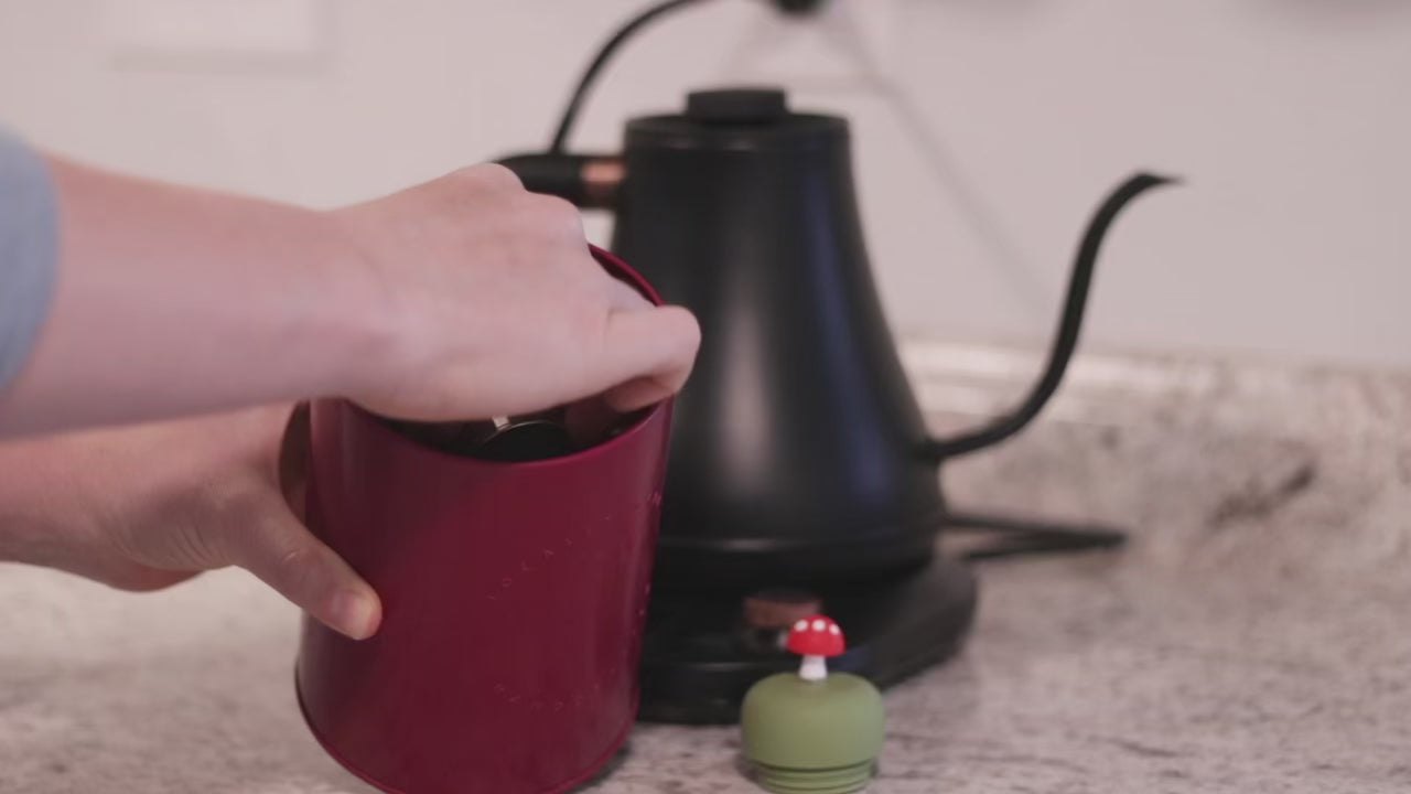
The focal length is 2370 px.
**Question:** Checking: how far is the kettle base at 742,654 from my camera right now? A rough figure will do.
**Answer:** I'd estimate 77 cm.

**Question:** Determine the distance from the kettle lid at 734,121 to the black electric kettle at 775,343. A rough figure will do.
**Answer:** The distance is about 8 cm.

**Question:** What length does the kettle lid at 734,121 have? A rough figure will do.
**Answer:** Best guess, 7 cm.

